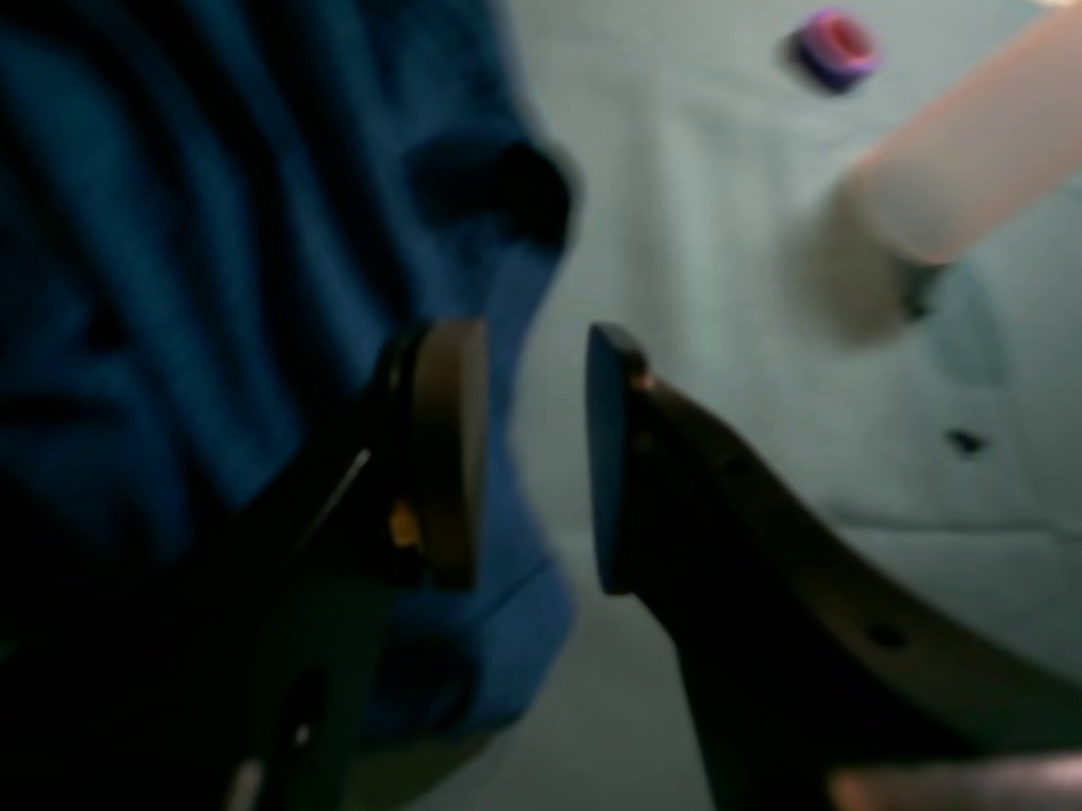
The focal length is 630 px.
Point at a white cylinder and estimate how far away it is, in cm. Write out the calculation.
Location: (1007, 138)
Edges: (981, 63), (1063, 177)
Size in pixels = √((1063 − 981)² + (177 − 63)²) = 140 px
True size ≈ 6.8 cm
Distance = focal length × true size ÷ size in pixels = 630 × 6.8 ÷ 140 = 30.6 cm
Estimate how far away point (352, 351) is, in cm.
19.6
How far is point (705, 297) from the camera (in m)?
0.285
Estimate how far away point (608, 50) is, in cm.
32.5
